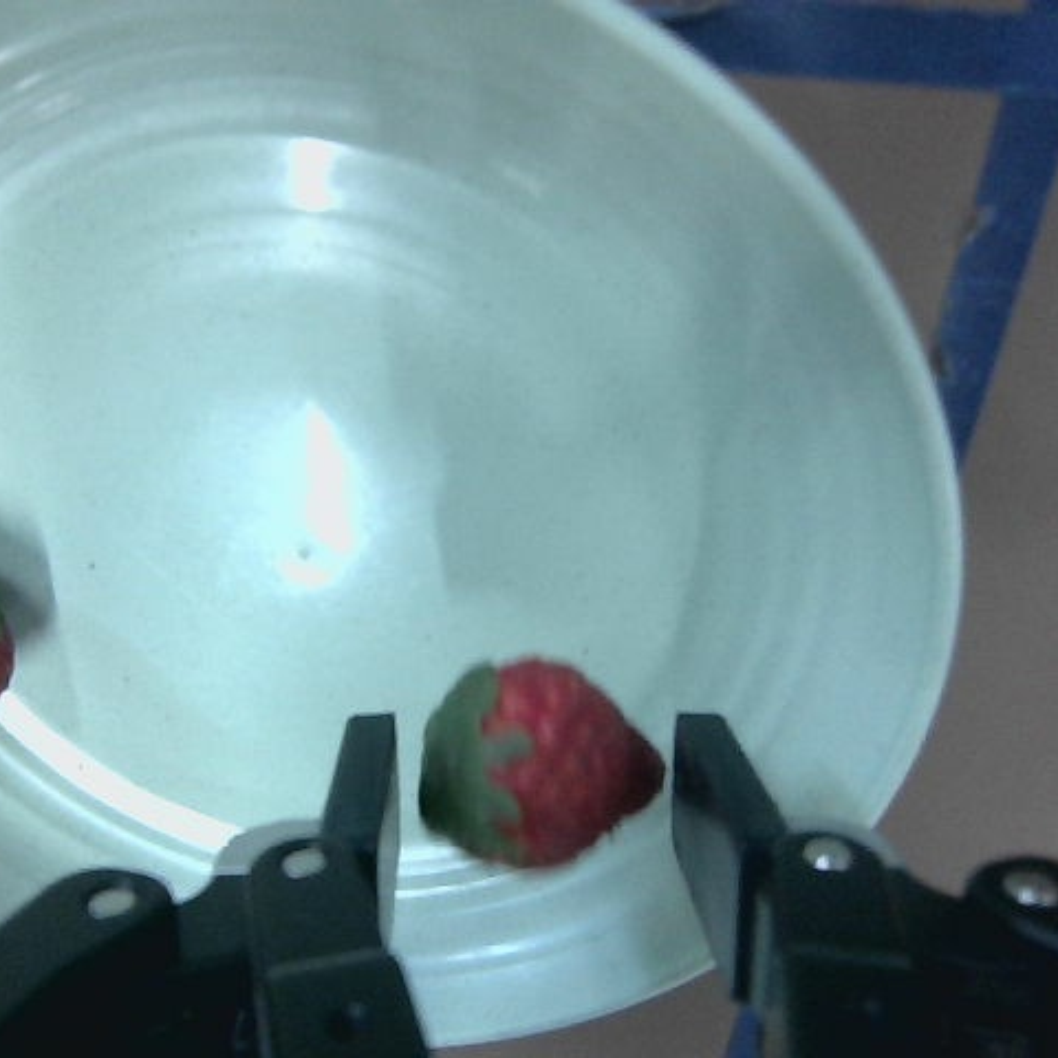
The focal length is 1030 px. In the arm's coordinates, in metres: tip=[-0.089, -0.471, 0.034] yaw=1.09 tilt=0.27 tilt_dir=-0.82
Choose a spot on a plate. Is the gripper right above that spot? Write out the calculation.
Plate: pixel (342, 353)
Where the gripper would land: (539, 775)
Gap right in the picture ≈ -0.034 m
Gap up in the picture ≈ 0.055 m
Picture right, in the arm's axes = (cos(yaw), sin(yaw)) = (cos(1.09), sin(1.09)) = (0.462, 0.887)
Picture up, in the arm's axes = (-sin(yaw), cos(yaw)) = (-0.887, 0.462)
Move = gap right × picture right + gap up × picture up = -0.034 × (0.462, 0.887) + 0.055 × (-0.887, 0.462) = (-0.064, -0.005) m
Goal = tip + move = (-0.089, -0.471) + (-0.064, -0.005) = (-0.153, -0.476) m
Length of the move = √((-0.064)² + (-0.005)²) = 0.064 m
Lined up (within 0.02 m)? 0.064 ≥ 0.02, so no
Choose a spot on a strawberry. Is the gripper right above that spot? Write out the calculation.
Strawberry: pixel (538, 765)
Where the gripper would land: (539, 775)
Gap right in the picture ≈ 0.001 m
Gap up in the picture ≈ 0.016 m
Picture right, in the arm's axes = (cos(yaw), sin(yaw)) = (cos(1.09), sin(1.09)) = (0.462, 0.887)
Picture up, in the arm's axes = (-sin(yaw), cos(yaw)) = (-0.887, 0.462)
Move = gap right × picture right + gap up × picture up = 0.001 × (0.462, 0.887) + 0.016 × (-0.887, 0.462) = (-0.014, 0.008) m
Goal = tip + move = (-0.089, -0.471) + (-0.014, 0.008) = (-0.103, -0.463) m
Length of the move = √((-0.014)² + 0.008²) = 0.016 m
Lined up (within 0.02 m)? 0.016 < 0.02, so yes
